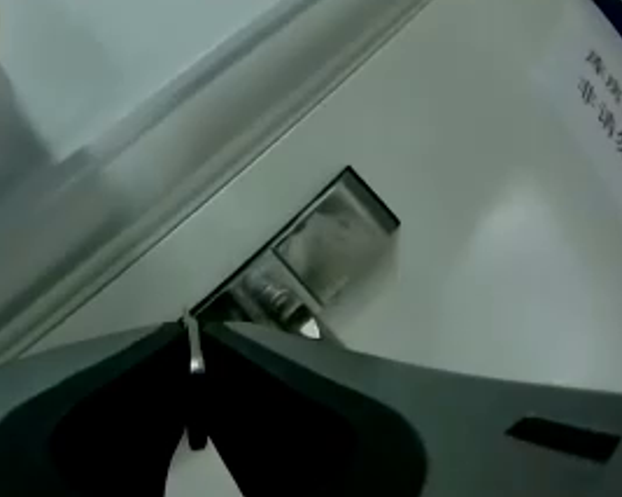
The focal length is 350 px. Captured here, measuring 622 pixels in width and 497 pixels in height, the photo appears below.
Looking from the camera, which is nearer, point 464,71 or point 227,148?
point 227,148

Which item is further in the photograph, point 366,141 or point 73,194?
point 366,141

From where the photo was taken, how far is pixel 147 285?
0.263m

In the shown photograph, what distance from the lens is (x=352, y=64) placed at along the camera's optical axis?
331 mm

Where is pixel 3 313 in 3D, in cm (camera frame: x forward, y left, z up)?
(22.9, 24.8, -7.3)

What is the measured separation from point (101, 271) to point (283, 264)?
14.7cm

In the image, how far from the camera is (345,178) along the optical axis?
0.311 metres

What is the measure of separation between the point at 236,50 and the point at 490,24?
12.82 inches

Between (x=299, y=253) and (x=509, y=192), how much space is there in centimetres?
23.6

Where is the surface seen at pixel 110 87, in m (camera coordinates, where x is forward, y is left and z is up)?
(0.275, 0.188, 0.152)

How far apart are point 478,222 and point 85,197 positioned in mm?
365

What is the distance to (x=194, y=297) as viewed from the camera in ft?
0.892

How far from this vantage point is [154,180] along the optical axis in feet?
0.890

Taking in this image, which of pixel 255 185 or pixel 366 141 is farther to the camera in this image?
pixel 366 141

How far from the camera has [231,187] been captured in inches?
11.25

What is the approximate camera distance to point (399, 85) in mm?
341

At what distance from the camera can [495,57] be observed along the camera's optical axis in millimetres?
384
